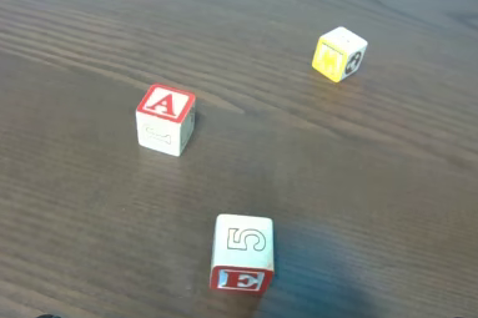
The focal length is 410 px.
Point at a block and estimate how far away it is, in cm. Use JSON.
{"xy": [165, 119], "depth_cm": 24.7}
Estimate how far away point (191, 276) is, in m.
0.223
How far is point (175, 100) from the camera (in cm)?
25.9
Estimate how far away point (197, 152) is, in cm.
27.6
